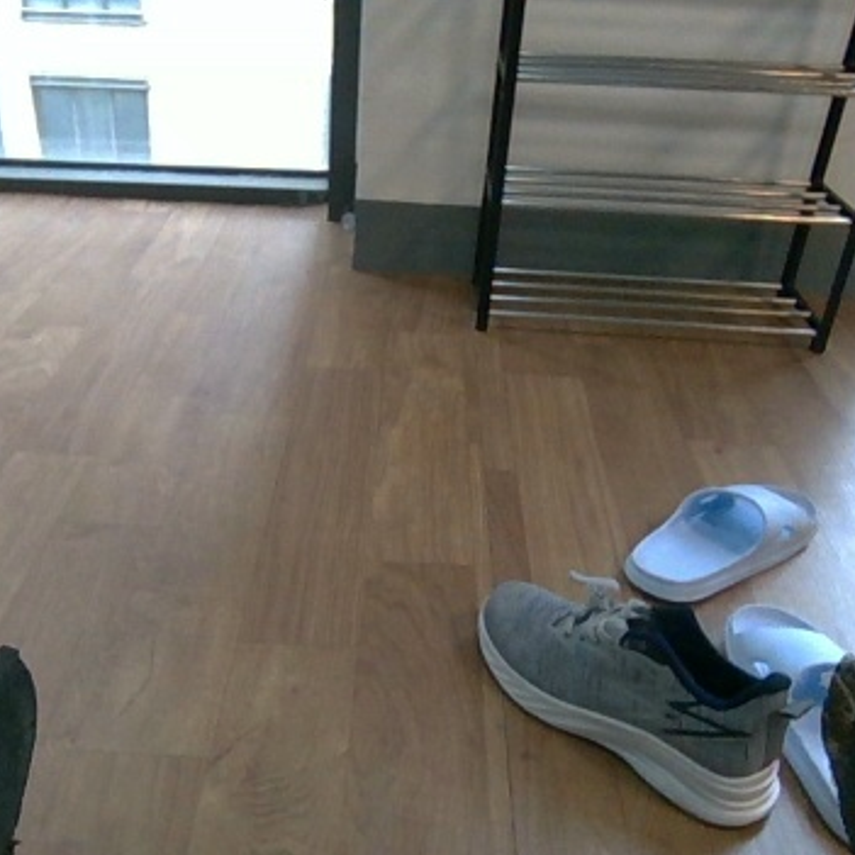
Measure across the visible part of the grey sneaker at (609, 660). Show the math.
Real size: about 24.0 cm
Opposite edges: (496, 590), (775, 764)
Size in the image = sqrt((775 - 496)^2 + (764 - 590)^2) = 329 px
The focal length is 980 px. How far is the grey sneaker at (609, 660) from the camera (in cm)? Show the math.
Depth = focal length * real size / size in the image = 980 * 24.0 / 329 = 71.5 cm
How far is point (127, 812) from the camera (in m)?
0.670
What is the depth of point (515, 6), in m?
1.181
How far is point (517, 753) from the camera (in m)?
0.722
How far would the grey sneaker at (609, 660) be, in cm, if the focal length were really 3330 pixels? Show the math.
Depth = focal length * real size / size in the image = 3330 * 24.0 / 329 = 242.9 cm
